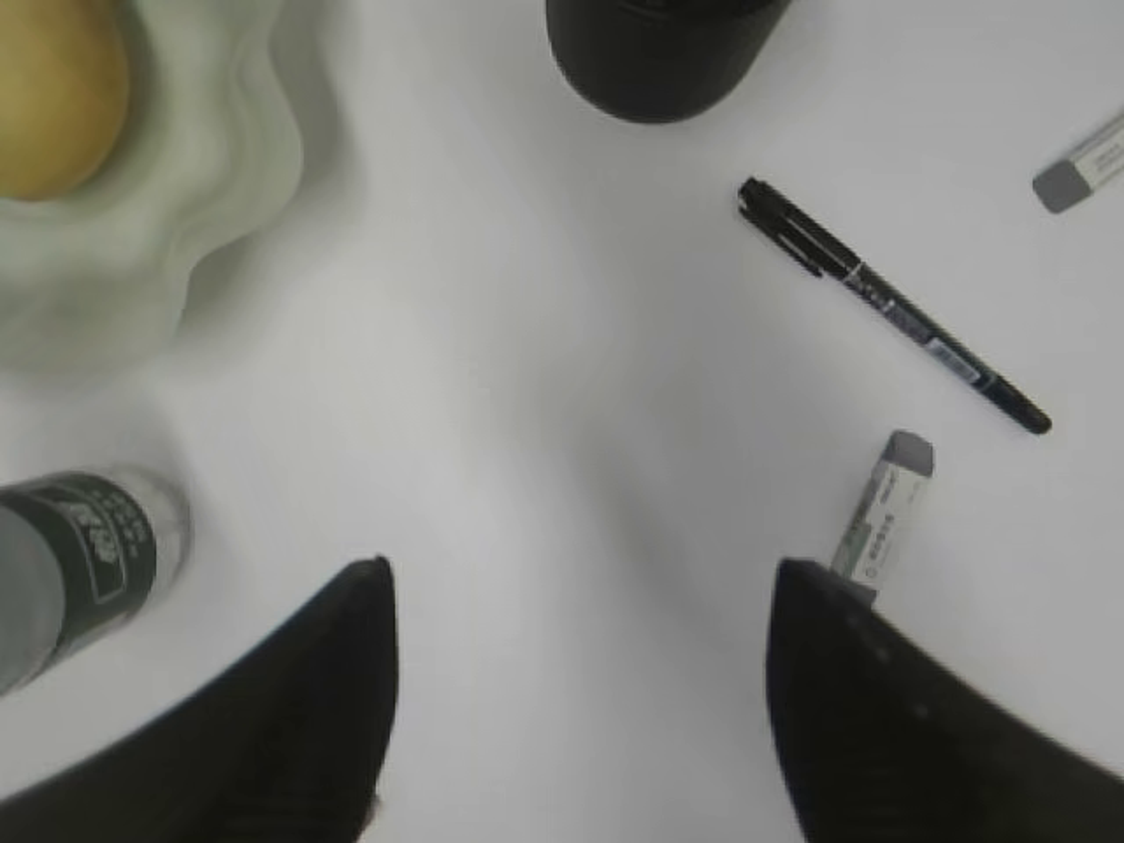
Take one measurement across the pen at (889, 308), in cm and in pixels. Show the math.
Physical size ≈ 13.8 cm
Endpoints: (742, 190), (1044, 433)
Apparent size = √((1044 − 742)² + (433 − 190)²) = 388 px
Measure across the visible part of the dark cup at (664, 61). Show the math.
Physical size ≈ 6.5 cm
Endpoints: (557, 61), (752, 61)
Apparent size = 752 − 557 = 195 px
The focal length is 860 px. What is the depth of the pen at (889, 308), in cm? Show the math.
Distance = focal length × physical size / apparent size = 860 × 13.8 / 388 = 30.6 cm
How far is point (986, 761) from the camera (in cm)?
7.2
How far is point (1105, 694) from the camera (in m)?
0.319
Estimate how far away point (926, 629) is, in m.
0.318
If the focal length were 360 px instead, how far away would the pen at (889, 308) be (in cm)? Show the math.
Distance = focal length × physical size / apparent size = 360 × 13.8 / 388 = 12.8 cm
